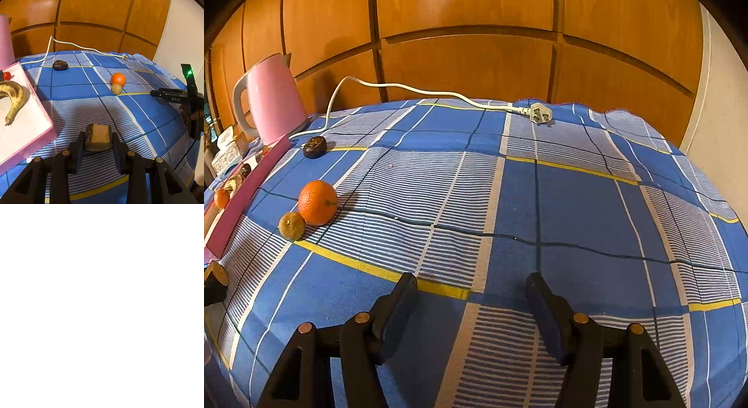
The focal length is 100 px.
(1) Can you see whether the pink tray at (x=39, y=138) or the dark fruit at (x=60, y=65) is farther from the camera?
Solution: the dark fruit
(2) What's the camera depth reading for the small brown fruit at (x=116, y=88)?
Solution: 8.1 inches
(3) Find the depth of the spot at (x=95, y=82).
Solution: 9.4 inches
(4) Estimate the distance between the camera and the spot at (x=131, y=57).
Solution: 22.8 inches
